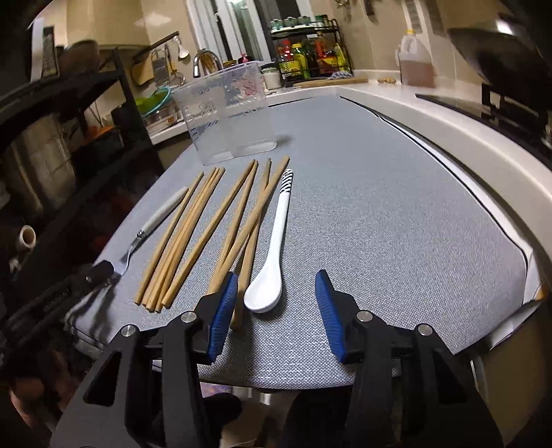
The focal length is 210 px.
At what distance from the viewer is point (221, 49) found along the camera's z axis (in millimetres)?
1012

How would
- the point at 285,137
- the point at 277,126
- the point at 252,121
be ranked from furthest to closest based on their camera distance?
the point at 277,126, the point at 285,137, the point at 252,121

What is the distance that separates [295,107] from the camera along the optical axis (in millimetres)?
591

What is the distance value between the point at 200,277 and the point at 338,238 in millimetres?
109

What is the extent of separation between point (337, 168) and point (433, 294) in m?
0.176

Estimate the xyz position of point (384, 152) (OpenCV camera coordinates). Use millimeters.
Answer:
(144, -97, 241)

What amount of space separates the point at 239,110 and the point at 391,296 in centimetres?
32.1

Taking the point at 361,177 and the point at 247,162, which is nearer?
the point at 361,177

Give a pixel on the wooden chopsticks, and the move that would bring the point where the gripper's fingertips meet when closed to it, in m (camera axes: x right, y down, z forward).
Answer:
(186, 234), offset (-0.089, -0.028, 0.067)

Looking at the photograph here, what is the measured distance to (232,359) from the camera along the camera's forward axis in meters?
0.100

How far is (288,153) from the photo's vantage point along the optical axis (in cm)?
30.0

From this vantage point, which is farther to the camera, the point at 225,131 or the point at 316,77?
the point at 316,77

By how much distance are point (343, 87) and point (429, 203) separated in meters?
0.595

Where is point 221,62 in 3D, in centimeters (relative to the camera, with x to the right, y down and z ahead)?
(-36.4, -109.7, 106.9)

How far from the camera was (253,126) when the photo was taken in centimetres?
31.6

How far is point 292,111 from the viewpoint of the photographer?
54.8cm

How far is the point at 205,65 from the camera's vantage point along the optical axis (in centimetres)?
91.3

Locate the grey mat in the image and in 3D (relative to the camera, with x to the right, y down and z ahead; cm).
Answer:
[379, 214], at (8.6, -1.0, 16.1)

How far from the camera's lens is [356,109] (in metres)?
0.441
